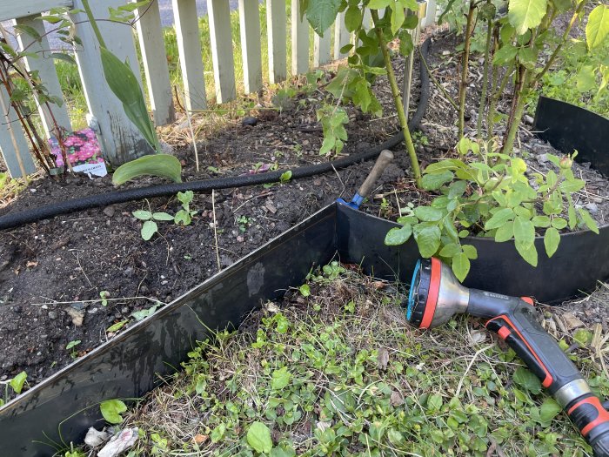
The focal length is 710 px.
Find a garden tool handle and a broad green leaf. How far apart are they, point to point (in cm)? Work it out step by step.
Garden tool handle: at (376, 171), depth ≈ 139.7 cm
Broad green leaf: at (129, 95), depth ≈ 135.4 cm
Gap in the image plane ≈ 49.8 cm
Depth gap = 139.7 − 135.4 = 4.3 cm
Distance = √(gap in the image plane² + depth gap²) = √(49.8² + 4.3²) = 50.0 cm
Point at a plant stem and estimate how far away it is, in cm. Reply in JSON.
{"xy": [398, 100], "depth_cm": 143.1}
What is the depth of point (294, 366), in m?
1.31
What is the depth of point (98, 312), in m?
1.30
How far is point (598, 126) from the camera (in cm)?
168.0
